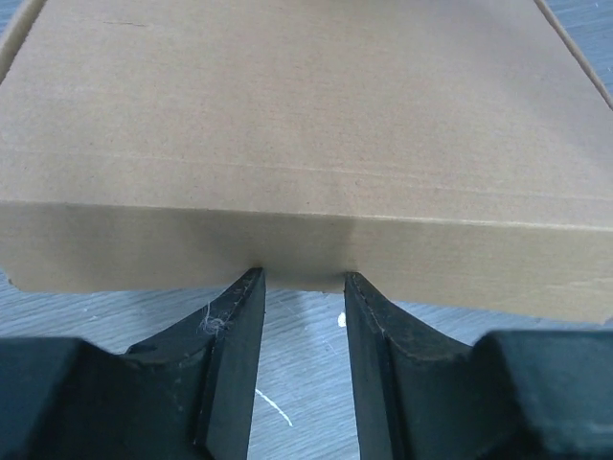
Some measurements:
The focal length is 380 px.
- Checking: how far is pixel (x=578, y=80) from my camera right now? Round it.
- Roughly 7 inches.
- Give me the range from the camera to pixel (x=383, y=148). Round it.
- Roughly 6 inches.
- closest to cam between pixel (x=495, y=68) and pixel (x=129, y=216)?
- Pixel (x=129, y=216).
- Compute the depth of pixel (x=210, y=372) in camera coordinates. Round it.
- Roughly 3 inches.
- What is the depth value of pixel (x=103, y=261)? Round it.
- Roughly 5 inches.
